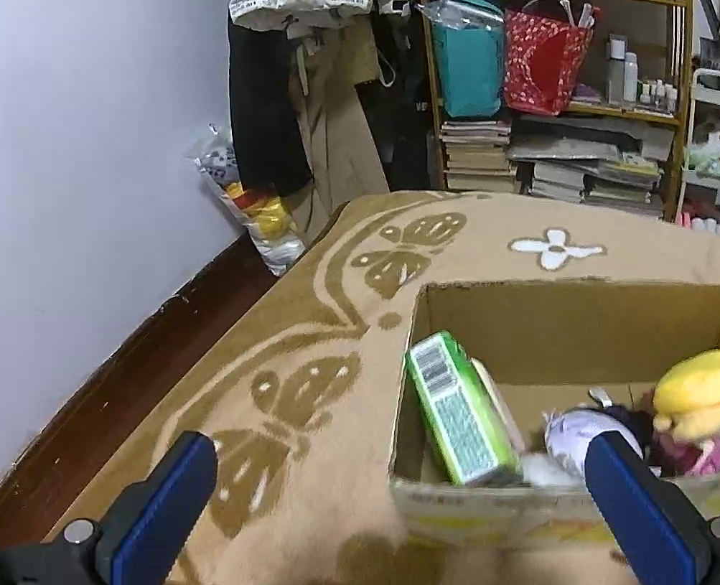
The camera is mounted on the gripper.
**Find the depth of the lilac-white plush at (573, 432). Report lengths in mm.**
approximately 235 millimetres

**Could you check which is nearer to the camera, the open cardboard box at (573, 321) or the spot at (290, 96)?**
the open cardboard box at (573, 321)

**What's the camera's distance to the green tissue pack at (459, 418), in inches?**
approximately 7.6 inches

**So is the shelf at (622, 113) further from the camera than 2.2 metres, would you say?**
no

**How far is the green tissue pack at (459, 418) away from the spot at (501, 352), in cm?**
approximately 14.1 centimetres

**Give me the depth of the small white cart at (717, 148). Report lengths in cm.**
approximately 83.8 centimetres

